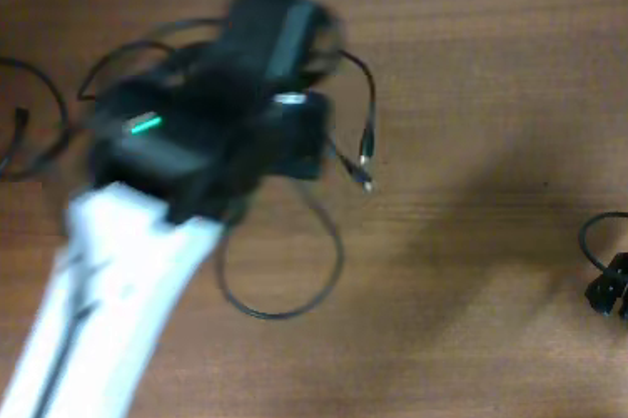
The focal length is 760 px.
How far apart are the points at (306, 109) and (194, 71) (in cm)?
13.2
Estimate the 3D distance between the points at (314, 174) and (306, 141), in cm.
2.6
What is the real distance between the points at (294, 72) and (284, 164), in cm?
11.7
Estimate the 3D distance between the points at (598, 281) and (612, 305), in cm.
5.3
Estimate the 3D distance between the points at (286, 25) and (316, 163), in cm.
14.1
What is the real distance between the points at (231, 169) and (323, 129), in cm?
18.1
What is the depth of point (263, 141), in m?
0.429
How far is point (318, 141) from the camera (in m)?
0.574
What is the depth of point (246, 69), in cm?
44.3
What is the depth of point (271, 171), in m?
0.579
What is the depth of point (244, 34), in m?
0.441
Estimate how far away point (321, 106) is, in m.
0.570
